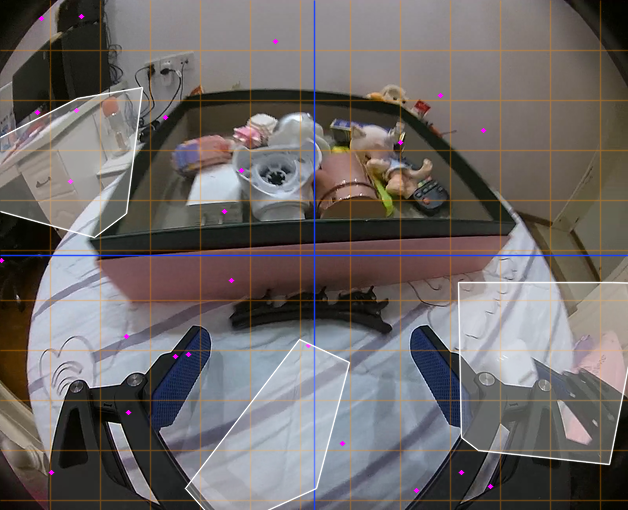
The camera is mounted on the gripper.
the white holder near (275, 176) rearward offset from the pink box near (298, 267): 3 centimeters
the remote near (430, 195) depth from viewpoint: 20 centimeters
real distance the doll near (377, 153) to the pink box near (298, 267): 13 centimeters
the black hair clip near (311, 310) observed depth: 13 centimeters
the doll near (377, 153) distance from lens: 19 centimeters
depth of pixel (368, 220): 11 centimeters
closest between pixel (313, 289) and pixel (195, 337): pixel (195, 337)
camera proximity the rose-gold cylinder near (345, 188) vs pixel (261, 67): the rose-gold cylinder near (345, 188)
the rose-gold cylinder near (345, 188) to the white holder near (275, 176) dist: 5 centimeters
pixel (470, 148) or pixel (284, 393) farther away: pixel (470, 148)
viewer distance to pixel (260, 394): 11 centimeters
